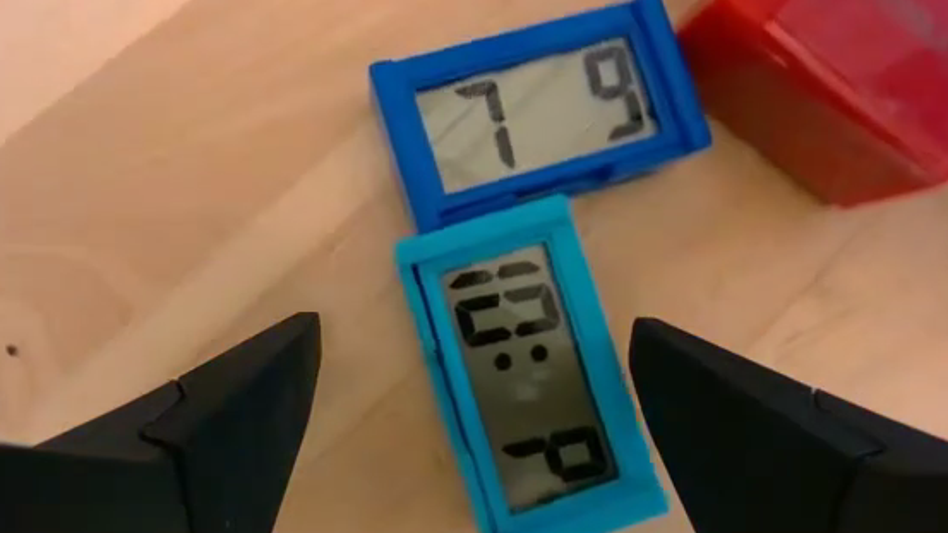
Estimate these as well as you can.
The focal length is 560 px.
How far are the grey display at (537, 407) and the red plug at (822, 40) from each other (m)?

Approximately 0.086 m.

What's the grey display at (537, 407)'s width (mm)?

Approximately 21 mm.

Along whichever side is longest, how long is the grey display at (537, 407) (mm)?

Approximately 45 mm.

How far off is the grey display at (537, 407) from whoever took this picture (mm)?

Approximately 103 mm.

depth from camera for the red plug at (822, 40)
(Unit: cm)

Approximately 10.2 cm.

